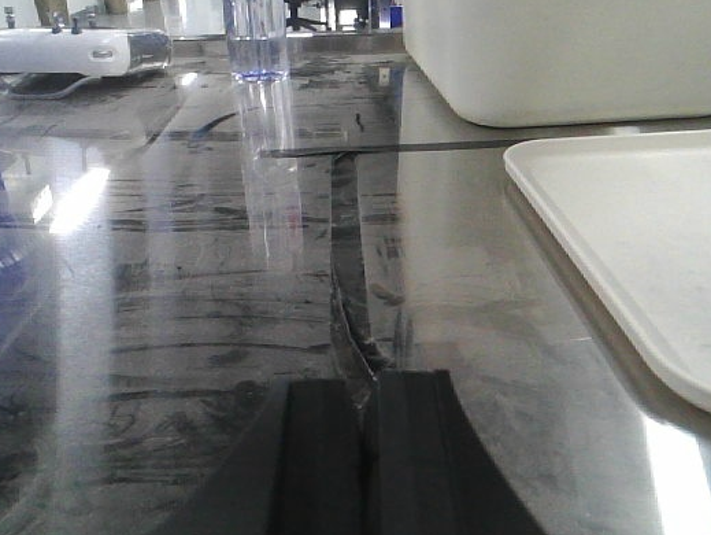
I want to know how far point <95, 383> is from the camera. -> 24.3 cm.
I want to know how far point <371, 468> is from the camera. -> 8.7 cm.
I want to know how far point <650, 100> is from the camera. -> 48.8 cm.
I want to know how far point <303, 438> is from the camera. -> 9.5 cm.
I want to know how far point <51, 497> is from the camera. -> 19.7 cm.
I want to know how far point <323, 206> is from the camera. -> 38.5 cm.
